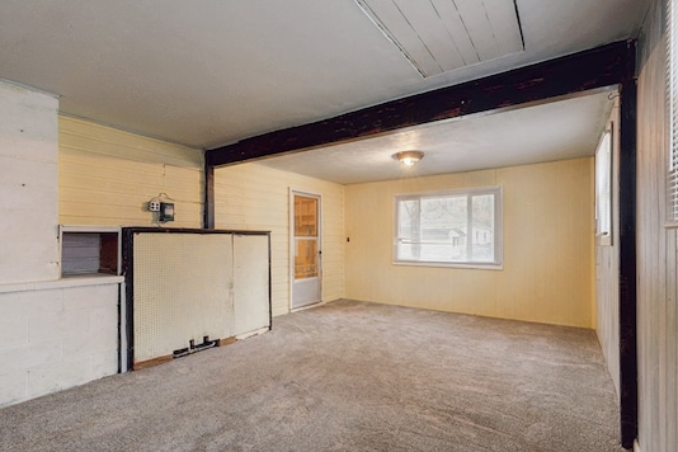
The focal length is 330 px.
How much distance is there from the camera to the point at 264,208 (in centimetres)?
520

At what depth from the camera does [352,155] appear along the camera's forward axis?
4487mm

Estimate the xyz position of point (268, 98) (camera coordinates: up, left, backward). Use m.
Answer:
(1.09, 0.60, -2.83)

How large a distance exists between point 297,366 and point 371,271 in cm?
351

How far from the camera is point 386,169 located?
539cm

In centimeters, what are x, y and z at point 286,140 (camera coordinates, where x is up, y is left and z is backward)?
(93, 58, -362)

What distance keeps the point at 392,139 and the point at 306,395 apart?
9.06ft

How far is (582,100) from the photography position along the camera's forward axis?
2.73 metres

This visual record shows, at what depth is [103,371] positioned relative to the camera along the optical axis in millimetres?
2936

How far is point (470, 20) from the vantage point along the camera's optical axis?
181 cm

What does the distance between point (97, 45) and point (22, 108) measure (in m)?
1.20

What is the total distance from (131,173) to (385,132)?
9.16ft

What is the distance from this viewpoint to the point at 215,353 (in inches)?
141

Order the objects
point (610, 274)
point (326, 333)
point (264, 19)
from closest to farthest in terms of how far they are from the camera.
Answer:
point (264, 19) → point (610, 274) → point (326, 333)

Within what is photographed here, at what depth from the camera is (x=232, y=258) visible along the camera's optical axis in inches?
161

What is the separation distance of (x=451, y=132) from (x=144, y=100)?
9.72 feet

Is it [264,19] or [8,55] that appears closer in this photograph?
[264,19]

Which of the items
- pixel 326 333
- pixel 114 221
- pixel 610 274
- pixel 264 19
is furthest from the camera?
pixel 326 333

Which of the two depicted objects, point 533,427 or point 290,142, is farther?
point 290,142

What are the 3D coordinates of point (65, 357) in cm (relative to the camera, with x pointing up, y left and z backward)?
(-110, 228, -273)

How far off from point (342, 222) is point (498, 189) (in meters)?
2.95

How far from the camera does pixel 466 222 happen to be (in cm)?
551

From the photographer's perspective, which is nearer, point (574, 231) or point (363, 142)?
point (363, 142)
